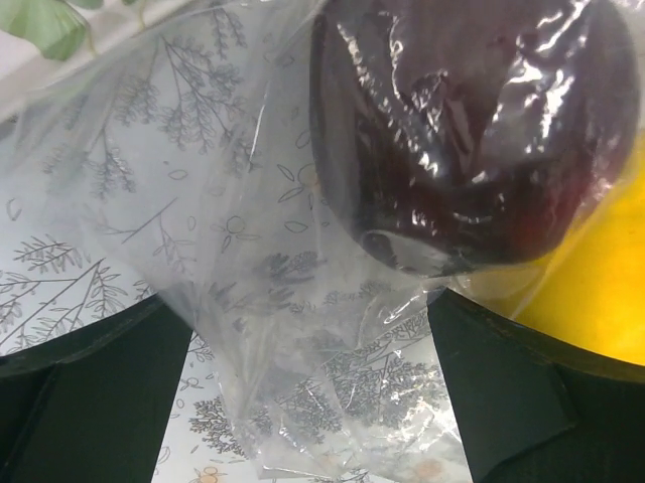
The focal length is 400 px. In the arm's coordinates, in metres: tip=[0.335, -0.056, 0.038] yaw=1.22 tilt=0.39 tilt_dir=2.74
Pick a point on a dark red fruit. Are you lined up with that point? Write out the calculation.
Dark red fruit: pixel (471, 120)
Spot straight below the gripper: (310, 262)
Offset right in the picture ≈ 0.053 m
Offset up in the picture ≈ 0.061 m
Picture right, in the arm's axes = (cos(yaw), sin(yaw)) = (cos(1.22), sin(1.22)) = (0.344, 0.939)
Picture up, in the arm's axes = (-sin(yaw), cos(yaw)) = (-0.939, 0.344)
Move = offset right × picture right + offset up × picture up = 0.053 × (0.344, 0.939) + 0.061 × (-0.939, 0.344) = (-0.039, 0.071) m
New position = tip + move = (0.335, -0.056) + (-0.039, 0.071) = (0.296, 0.015) m
Length of the move = √((-0.039)² + 0.071²) = 0.081 m
Lined up (within 0.02 m)? 0.081 ≥ 0.02, so no
